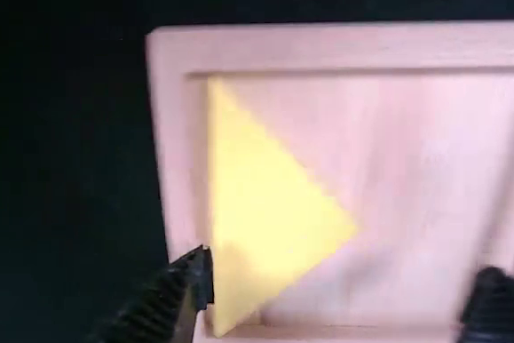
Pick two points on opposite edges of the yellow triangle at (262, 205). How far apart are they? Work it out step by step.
Physical size ≈ 4.5 cm
Edges: (208, 207), (339, 203)
Apparent size = sqrt((339 - 208)^2 + (207 - 203)^2) = 131 px
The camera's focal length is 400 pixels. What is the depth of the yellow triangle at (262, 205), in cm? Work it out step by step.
Depth = focal length * physical size / apparent size = 400 * 4.5 / 131 = 13.7 cm
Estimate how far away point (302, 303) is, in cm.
16.1
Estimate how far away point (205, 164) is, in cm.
13.3
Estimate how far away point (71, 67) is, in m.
0.12
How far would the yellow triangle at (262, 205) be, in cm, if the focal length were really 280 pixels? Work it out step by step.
Depth = focal length * physical size / apparent size = 280 * 4.5 / 131 = 9.6 cm
